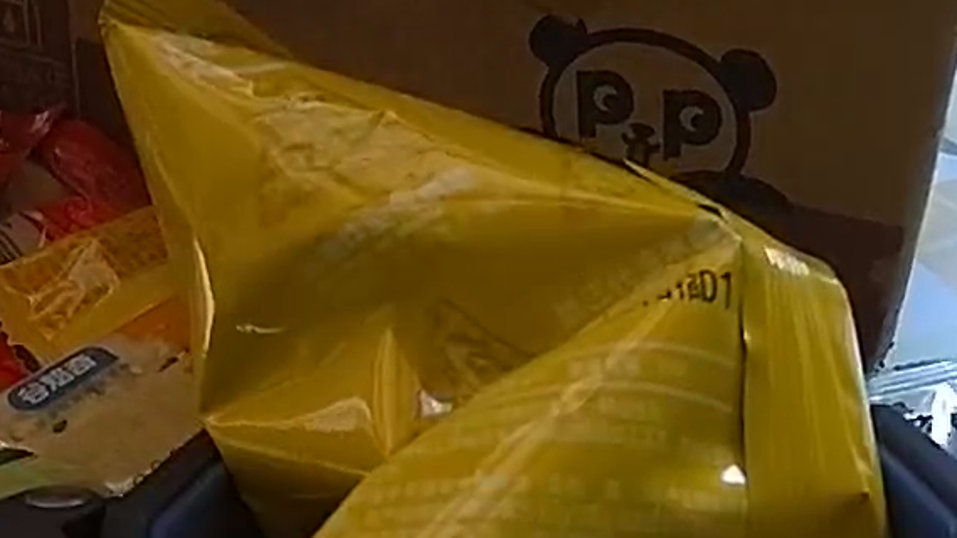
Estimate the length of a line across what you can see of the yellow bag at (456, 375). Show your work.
Actual size ≈ 6.2 cm
Edges: (202, 415), (848, 314)
Size in pixels = √((848 - 202)² + (415 - 314)²) = 654 px
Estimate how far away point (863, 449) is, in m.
0.105
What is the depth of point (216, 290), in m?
0.122
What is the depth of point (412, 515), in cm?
9.1
